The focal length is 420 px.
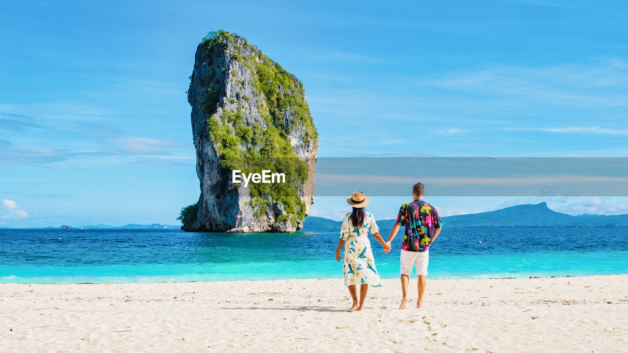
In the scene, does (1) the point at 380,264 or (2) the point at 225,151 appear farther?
(2) the point at 225,151

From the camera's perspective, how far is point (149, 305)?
796 cm

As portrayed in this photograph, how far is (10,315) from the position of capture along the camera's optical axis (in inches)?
264

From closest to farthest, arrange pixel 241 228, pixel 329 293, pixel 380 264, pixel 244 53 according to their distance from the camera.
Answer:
1. pixel 329 293
2. pixel 380 264
3. pixel 241 228
4. pixel 244 53

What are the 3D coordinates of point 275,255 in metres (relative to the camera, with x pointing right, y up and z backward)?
(-2.22, -4.60, -24.41)

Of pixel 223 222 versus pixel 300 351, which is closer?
pixel 300 351

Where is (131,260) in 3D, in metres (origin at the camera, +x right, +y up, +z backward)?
(-9.40, -4.34, -21.53)

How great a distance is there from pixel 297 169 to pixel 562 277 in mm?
52161

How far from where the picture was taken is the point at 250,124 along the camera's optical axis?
198 ft

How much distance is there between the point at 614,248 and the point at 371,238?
104ft

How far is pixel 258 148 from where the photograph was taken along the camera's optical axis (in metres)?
60.1

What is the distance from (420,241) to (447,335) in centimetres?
158

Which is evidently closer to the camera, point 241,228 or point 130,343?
point 130,343

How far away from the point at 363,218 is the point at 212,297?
495 cm

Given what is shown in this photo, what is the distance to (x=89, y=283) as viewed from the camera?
1361cm

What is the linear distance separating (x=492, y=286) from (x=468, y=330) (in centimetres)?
711

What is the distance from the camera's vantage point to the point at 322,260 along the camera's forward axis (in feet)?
70.4

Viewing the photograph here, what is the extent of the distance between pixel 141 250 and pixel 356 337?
25.9 metres

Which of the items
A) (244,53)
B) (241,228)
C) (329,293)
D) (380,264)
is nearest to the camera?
(329,293)

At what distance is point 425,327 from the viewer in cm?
556

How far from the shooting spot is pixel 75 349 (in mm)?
4945

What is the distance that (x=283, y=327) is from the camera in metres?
5.81

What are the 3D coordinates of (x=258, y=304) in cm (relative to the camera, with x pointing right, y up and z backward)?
(-111, -254, -830)
